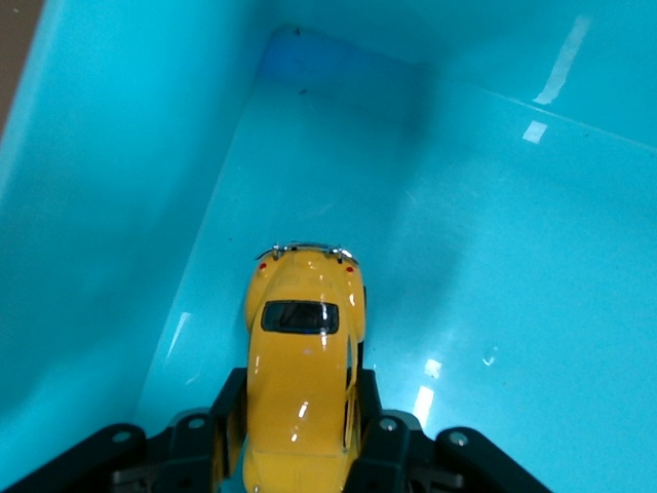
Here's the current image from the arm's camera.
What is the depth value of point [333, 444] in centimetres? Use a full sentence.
The image puts point [333, 444] at a depth of 14.0 cm.
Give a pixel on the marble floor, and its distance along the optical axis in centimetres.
I can't find the marble floor in this picture.
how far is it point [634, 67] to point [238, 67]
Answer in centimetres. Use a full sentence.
A straight line from point [634, 67] to point [238, 67] would be 15.7 cm long.
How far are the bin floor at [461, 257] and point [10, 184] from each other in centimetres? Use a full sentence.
The bin floor at [461, 257] and point [10, 184] are 16.5 cm apart.
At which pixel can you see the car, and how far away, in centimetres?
[303, 369], 13.9 cm
